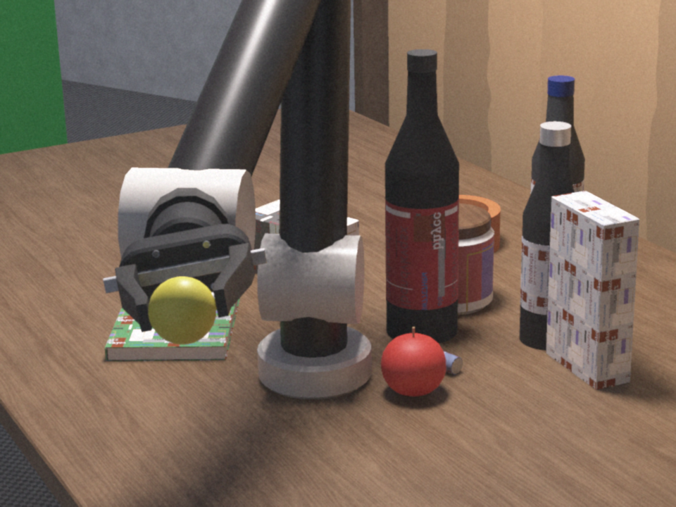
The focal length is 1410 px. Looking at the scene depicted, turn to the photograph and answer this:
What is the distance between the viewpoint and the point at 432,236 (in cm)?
142.4

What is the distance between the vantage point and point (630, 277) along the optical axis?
4.370 feet

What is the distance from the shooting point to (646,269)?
65.04 inches

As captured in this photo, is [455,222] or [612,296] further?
[455,222]

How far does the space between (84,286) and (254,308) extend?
0.21 meters

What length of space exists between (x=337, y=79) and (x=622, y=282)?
12.98 inches

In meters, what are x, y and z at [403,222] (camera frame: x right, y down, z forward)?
(0.067, -0.032, 1.424)

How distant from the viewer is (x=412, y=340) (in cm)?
133.9

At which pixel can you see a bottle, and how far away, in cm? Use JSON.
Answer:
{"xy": [422, 214], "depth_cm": 141.5}

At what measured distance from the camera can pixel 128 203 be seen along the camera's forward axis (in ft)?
3.58

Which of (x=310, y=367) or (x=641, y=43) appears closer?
(x=310, y=367)

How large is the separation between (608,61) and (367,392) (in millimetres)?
776

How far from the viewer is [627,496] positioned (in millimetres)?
1177

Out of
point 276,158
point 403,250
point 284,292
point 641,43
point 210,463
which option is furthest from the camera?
point 276,158

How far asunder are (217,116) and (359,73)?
5.951 feet

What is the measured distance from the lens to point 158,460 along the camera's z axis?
4.103ft

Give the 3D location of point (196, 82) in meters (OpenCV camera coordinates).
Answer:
(-0.493, -0.596, 4.911)

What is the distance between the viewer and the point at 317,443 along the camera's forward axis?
1.27 m
